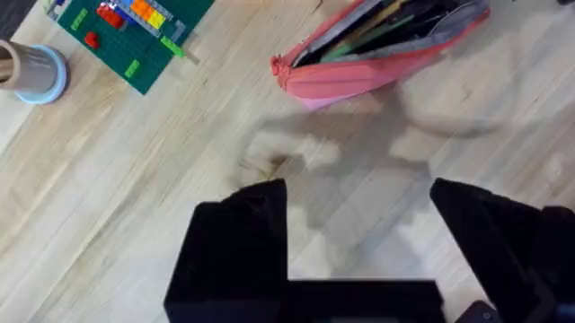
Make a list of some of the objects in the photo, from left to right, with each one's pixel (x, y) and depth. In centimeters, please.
1. beige cup: [22, 67], 38.6 cm
2. bright green lego brick: [77, 21], 43.7 cm
3. red lego brick: [91, 39], 43.0 cm
4. red lego brick: [115, 18], 41.3 cm
5. green lego baseplate: [138, 56], 43.1 cm
6. yellow lego brick: [156, 19], 37.0 cm
7. bright green lego brick: [173, 48], 37.3 cm
8. pink pencil case: [318, 85], 35.7 cm
9. green pencil: [343, 49], 37.0 cm

